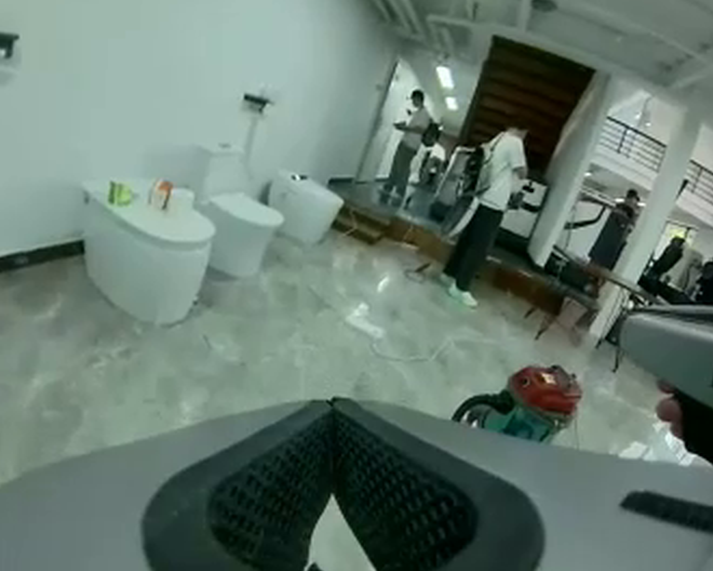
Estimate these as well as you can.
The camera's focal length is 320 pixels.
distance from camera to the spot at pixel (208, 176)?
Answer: approximately 174.7 cm
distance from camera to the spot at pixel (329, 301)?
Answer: approximately 213.1 cm
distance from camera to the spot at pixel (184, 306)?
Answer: approximately 141.0 cm
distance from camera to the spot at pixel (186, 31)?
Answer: approximately 138.9 cm
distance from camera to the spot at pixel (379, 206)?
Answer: approximately 397.4 cm
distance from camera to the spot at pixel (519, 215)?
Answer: approximately 418.2 cm
